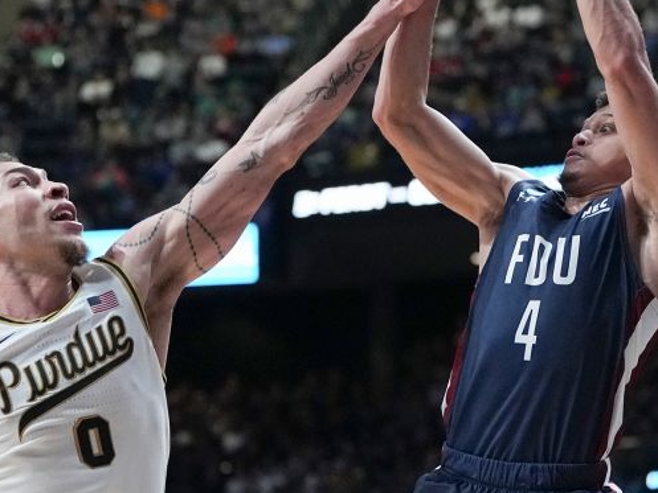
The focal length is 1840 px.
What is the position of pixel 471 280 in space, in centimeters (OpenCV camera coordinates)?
(184, 44, 2380)

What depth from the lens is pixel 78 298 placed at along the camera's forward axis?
4.42 m

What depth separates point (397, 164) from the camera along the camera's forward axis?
19860 millimetres

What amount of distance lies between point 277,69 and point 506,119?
11.9 feet

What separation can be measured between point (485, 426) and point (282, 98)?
102cm

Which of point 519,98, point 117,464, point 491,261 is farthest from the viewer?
point 519,98

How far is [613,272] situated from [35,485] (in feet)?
5.32

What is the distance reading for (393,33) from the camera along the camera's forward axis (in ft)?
17.2

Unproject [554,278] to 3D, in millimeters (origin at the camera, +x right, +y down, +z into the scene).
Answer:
(591, 83, 4874)

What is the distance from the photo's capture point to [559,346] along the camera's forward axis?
4.78 m

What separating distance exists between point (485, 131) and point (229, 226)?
14.9 metres

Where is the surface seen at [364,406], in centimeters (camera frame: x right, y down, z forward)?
(43, 193, 2225)

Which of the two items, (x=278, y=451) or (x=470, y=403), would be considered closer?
(x=470, y=403)

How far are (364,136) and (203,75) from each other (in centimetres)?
249

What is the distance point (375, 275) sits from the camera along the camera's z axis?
23.2 m

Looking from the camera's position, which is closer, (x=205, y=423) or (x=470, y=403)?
(x=470, y=403)

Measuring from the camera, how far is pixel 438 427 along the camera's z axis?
66.7 ft

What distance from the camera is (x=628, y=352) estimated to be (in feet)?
15.9

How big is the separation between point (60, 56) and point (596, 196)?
58.1 feet

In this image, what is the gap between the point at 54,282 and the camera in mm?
4494

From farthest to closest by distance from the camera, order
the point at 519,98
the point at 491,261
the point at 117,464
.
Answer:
the point at 519,98, the point at 491,261, the point at 117,464

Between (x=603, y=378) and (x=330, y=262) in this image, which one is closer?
(x=603, y=378)

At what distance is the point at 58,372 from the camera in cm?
429
